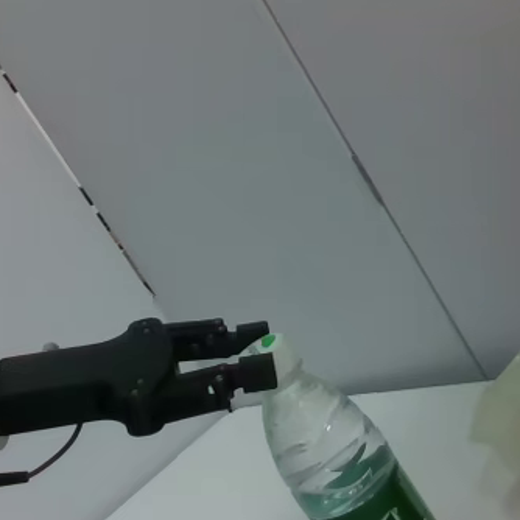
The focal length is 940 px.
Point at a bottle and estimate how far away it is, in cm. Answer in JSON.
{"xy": [365, 500], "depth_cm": 51.1}
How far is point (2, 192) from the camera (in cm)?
100.6
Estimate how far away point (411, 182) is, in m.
0.74
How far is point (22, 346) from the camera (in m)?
1.00
